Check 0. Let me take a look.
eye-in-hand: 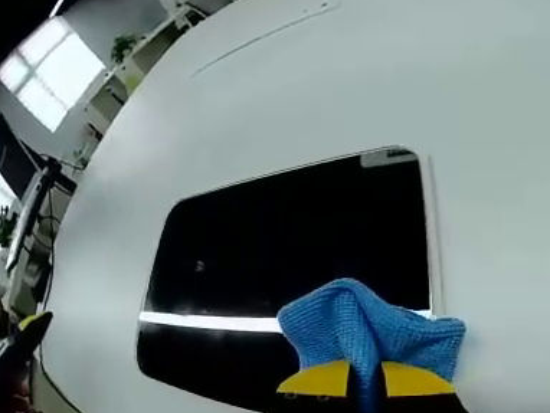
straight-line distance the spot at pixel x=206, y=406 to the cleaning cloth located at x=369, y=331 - 13 centimetres
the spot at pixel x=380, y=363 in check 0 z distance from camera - 10 centimetres
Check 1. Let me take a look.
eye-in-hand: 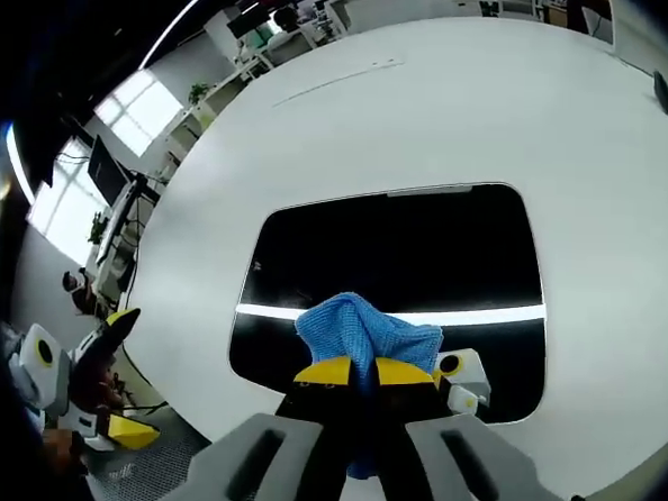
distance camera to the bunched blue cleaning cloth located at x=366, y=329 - 11 centimetres
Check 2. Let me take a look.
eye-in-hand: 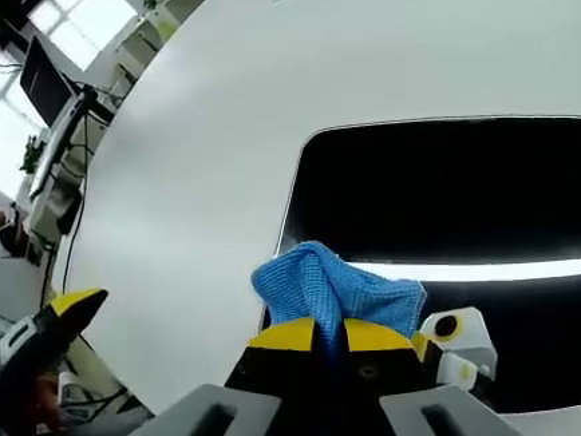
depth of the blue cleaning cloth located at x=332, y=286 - 12 centimetres
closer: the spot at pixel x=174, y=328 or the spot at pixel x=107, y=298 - the spot at pixel x=174, y=328
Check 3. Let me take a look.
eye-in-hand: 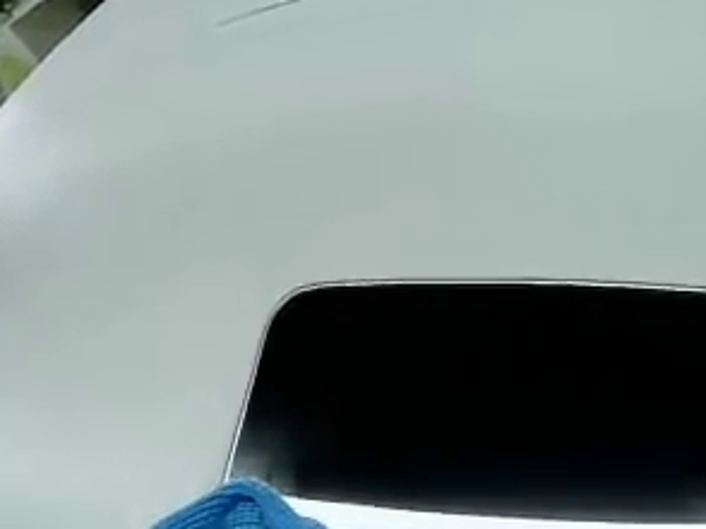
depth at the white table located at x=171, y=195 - 27 centimetres
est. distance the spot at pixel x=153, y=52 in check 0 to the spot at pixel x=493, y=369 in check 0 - 423 centimetres
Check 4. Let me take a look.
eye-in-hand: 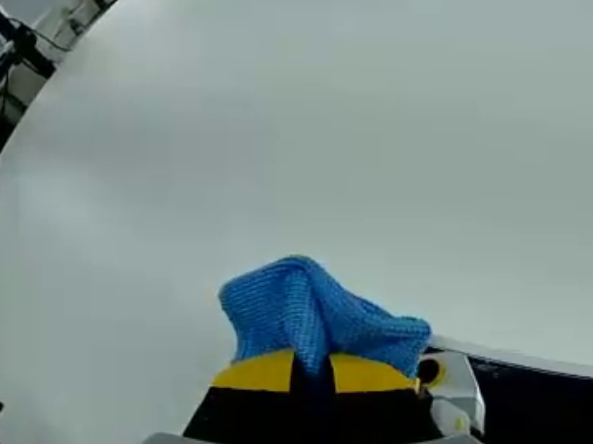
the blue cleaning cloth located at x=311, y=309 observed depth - 12 centimetres
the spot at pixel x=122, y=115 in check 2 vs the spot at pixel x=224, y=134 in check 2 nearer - the spot at pixel x=224, y=134 in check 2
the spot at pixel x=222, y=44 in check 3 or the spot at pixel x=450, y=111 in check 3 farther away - the spot at pixel x=222, y=44 in check 3
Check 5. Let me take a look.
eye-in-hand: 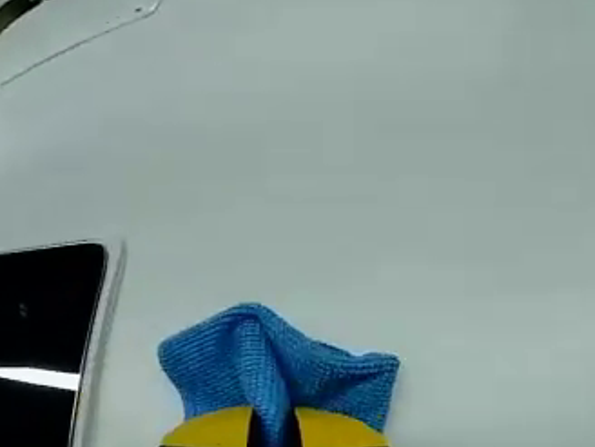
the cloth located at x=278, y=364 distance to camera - 11 centimetres
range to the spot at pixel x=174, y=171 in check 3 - 28 centimetres
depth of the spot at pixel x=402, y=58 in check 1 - 33 centimetres
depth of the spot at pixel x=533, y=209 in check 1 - 12 centimetres
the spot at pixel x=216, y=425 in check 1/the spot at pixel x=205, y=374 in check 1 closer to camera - the spot at pixel x=216, y=425 in check 1
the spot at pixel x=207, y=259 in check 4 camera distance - 18 centimetres
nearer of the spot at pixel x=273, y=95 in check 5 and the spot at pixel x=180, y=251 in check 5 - the spot at pixel x=180, y=251 in check 5
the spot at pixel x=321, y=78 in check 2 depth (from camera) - 22 centimetres
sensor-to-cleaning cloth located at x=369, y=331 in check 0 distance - 10 centimetres
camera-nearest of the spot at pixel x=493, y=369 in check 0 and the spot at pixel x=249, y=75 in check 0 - the spot at pixel x=493, y=369 in check 0
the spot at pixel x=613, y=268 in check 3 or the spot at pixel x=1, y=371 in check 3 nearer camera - the spot at pixel x=613, y=268 in check 3
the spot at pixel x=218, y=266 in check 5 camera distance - 17 centimetres
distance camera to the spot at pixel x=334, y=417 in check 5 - 10 centimetres
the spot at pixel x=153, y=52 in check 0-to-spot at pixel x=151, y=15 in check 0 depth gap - 73 centimetres
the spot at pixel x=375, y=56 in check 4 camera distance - 21 centimetres
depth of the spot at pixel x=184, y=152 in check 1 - 341 centimetres
